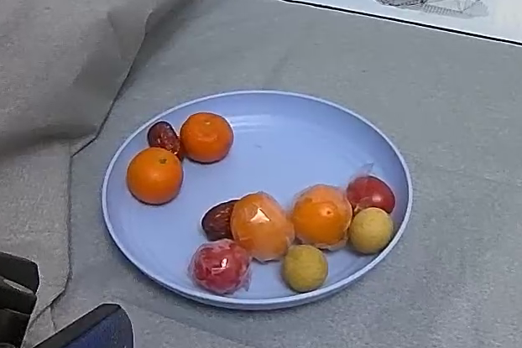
- the tomato @ <222, 268> grasp width (inches): 1.3
- line length the plate @ <292, 143> to the yellow-green fruit @ <306, 264> (inches): 4.9
- foreground pick, the yellow-green fruit @ <306, 264> vs the plate: yellow-green fruit
- depth at the tomato @ <222, 268> (inches): 13.2
